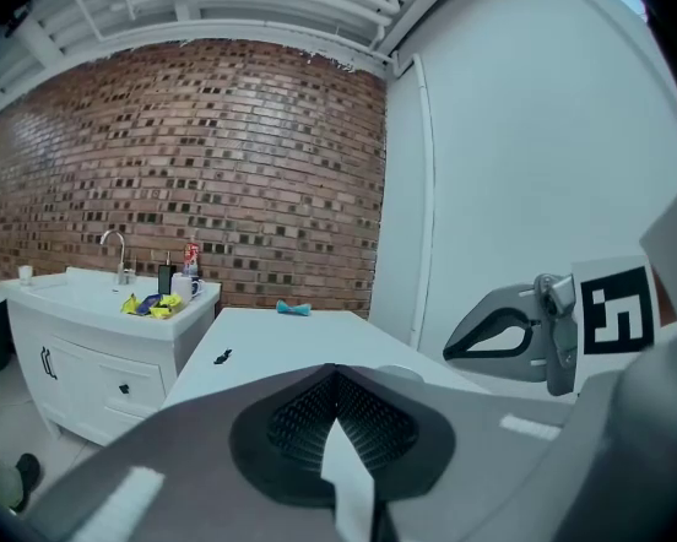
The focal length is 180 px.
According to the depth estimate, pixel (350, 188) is 1015 millimetres from the camera.
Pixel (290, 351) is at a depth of 443 millimetres.
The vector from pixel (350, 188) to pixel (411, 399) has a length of 1091 millimetres.
